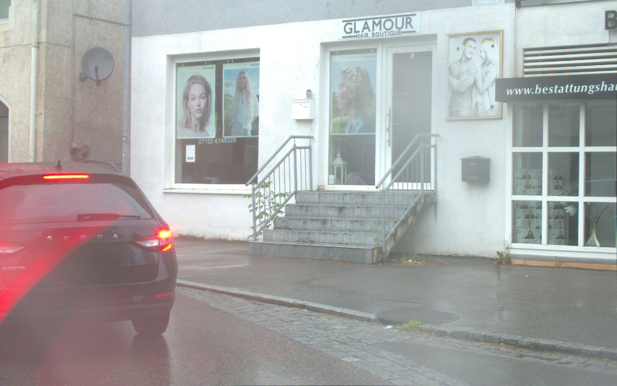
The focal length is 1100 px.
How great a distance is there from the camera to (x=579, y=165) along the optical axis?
57.3ft

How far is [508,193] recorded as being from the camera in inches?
623

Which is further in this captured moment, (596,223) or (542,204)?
(596,223)

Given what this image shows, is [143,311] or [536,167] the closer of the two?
[143,311]

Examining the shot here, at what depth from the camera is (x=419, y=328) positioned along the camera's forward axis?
9965mm

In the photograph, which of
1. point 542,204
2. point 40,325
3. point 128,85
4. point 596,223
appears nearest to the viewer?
point 40,325

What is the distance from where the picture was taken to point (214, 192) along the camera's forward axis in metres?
19.0

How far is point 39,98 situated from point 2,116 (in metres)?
1.58

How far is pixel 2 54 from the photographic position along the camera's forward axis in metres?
22.8

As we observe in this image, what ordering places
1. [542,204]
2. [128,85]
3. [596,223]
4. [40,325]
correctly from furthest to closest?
[128,85] → [596,223] → [542,204] → [40,325]

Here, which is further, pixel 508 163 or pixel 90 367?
pixel 508 163

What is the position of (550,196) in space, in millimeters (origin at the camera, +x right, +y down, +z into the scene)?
(3319, 104, 14966)

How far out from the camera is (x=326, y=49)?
17670 mm

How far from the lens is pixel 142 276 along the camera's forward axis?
328 inches

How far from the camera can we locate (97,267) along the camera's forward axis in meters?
8.20

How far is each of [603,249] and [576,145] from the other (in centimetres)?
177

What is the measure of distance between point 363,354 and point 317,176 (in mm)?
9061

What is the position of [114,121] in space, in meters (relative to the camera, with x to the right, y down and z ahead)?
(-4.07, -1.42, 23.30)

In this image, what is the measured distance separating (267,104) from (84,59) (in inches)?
228

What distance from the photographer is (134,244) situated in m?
8.25

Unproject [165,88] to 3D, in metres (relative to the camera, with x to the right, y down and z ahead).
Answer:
(-2.52, -1.79, 19.75)

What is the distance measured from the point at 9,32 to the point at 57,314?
15699 mm

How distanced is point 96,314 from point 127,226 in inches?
27.0
